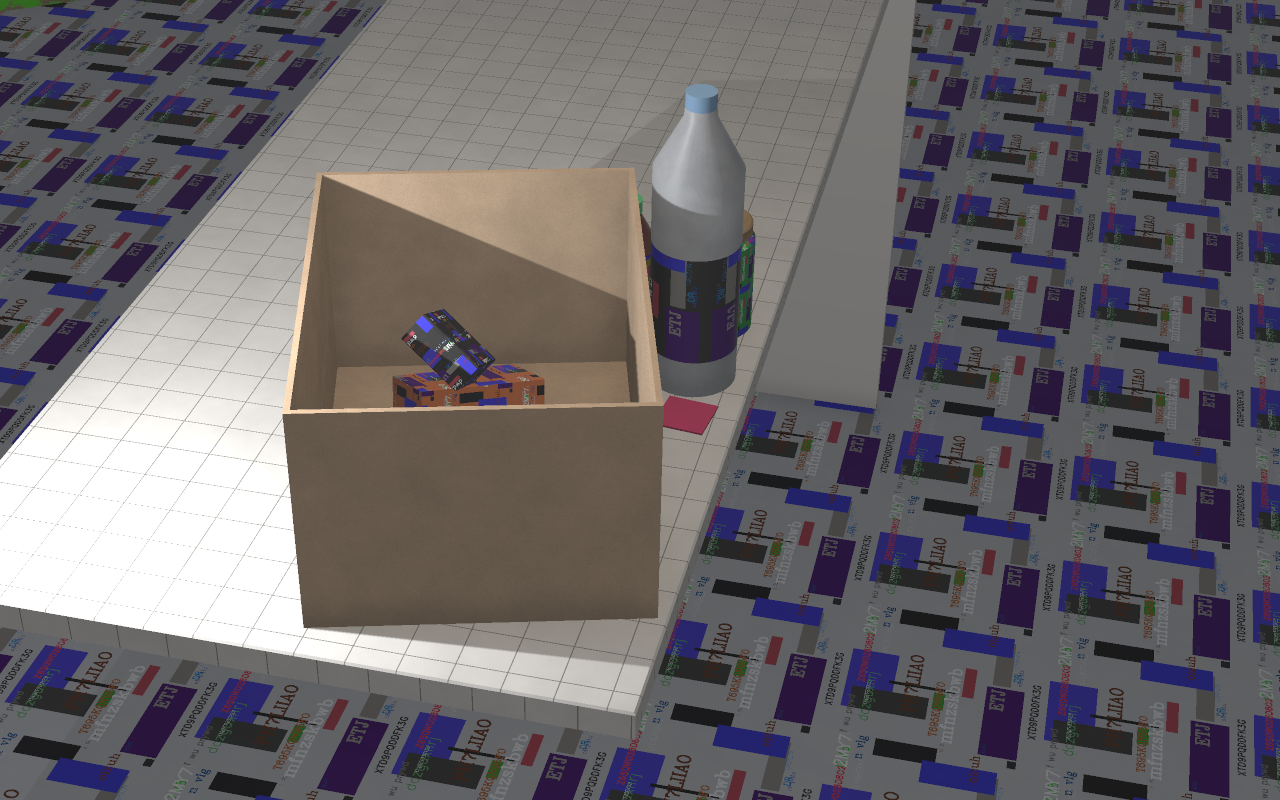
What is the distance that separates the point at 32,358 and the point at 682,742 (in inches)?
60.02

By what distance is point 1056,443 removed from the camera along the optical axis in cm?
361.0

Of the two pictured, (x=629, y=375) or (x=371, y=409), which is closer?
(x=371, y=409)

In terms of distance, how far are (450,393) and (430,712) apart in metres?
1.251

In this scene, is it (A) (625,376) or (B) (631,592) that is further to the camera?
(A) (625,376)

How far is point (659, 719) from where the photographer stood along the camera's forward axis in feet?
9.910

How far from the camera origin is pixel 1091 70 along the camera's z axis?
4.858 m

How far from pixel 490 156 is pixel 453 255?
471mm

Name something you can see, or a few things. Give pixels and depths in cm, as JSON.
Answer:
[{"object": "box", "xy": [448, 349], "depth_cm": 180.4}]

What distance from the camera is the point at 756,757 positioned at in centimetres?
295.9

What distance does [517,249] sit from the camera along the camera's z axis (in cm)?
201.1

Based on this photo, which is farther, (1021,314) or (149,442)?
(1021,314)

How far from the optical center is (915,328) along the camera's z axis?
3.912m

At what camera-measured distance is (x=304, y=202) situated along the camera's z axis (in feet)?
7.740

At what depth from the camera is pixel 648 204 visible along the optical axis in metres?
2.368

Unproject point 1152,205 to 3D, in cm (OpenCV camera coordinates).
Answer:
(106.8, -40.5, 432.3)

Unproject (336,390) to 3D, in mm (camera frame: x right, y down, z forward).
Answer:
(-299, -9, 2041)
